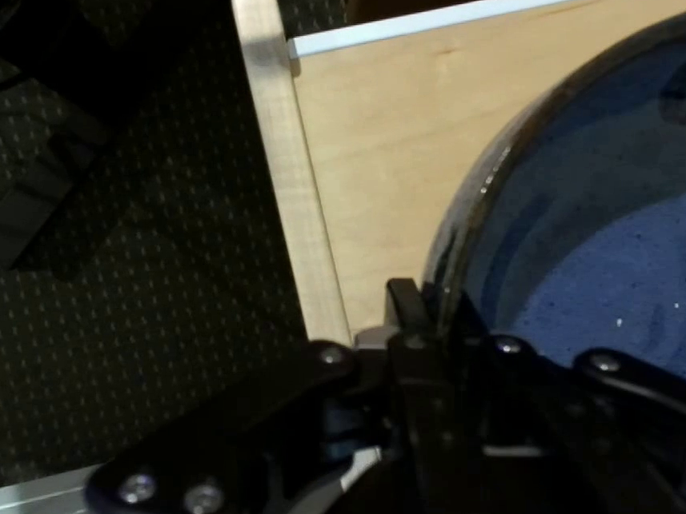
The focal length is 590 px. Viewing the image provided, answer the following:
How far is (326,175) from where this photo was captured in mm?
266

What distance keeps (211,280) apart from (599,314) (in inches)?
32.54

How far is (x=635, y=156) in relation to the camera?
0.186 m

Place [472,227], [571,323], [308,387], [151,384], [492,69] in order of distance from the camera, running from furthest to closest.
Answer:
[151,384] → [492,69] → [571,323] → [472,227] → [308,387]

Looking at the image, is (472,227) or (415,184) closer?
(472,227)

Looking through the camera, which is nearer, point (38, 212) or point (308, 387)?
point (308, 387)

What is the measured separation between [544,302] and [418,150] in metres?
0.105

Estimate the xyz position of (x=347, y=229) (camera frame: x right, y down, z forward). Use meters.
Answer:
(0.002, -0.013, 0.268)

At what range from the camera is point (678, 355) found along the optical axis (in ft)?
0.658

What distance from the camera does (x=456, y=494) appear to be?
75mm

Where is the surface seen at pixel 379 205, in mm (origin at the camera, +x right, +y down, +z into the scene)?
(17, -24, 270)

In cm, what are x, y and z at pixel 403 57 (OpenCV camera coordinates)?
(2.7, -9.0, 26.3)

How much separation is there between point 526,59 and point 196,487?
24.6 cm

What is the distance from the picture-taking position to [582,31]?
0.888 feet

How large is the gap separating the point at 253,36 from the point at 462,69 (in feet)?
0.310

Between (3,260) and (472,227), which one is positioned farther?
(3,260)

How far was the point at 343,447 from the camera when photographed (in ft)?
0.405

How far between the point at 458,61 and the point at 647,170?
10.9 cm

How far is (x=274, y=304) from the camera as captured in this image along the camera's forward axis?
978 millimetres

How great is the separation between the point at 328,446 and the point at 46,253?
3.084 feet

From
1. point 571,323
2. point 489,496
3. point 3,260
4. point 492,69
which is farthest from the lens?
point 3,260

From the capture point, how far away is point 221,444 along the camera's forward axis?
0.302 feet

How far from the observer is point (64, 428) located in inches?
37.64
